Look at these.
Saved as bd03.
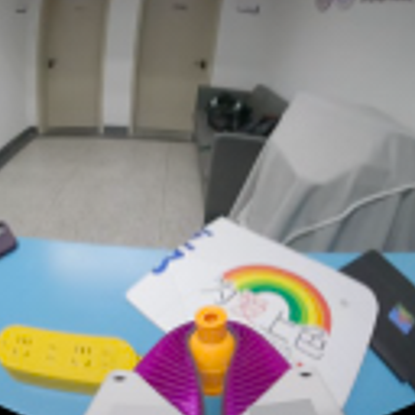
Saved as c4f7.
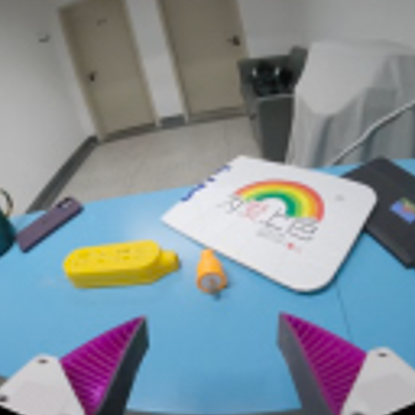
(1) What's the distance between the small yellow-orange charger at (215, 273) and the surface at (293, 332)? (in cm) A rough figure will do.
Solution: 20
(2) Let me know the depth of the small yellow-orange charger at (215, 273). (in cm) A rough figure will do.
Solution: 32
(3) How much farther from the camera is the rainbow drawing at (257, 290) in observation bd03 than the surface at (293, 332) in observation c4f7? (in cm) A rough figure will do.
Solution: 23
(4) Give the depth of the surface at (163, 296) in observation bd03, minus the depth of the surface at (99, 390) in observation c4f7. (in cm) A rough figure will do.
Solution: 25
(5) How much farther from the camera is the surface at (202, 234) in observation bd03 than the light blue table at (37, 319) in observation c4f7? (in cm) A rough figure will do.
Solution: 11
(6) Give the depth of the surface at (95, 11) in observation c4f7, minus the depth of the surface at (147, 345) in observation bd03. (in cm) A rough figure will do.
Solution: 244
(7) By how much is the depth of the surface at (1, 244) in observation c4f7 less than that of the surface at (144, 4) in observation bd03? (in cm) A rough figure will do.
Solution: 211
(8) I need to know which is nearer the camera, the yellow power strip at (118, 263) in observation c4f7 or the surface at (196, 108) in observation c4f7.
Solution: yellow power strip at (118, 263) in observation c4f7
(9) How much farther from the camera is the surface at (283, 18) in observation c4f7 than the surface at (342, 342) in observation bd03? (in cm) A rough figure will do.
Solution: 242
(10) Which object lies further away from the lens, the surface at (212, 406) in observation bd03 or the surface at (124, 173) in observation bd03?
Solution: surface at (124, 173) in observation bd03
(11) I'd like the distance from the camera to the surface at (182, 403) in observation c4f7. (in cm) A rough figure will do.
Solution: 23
